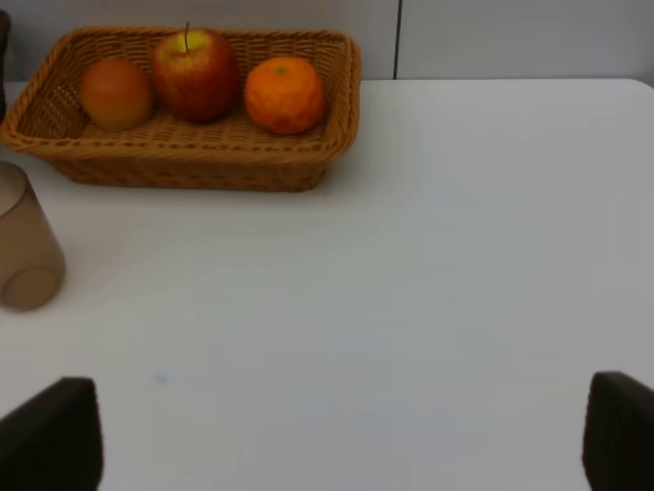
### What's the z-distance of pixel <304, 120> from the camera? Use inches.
23.1 inches

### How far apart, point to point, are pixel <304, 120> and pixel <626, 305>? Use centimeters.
31.8 centimeters

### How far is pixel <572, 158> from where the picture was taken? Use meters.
0.593 meters

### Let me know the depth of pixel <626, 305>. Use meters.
0.477 meters

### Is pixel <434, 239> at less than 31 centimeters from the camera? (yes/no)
No

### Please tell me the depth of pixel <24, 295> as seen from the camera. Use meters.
0.456 meters

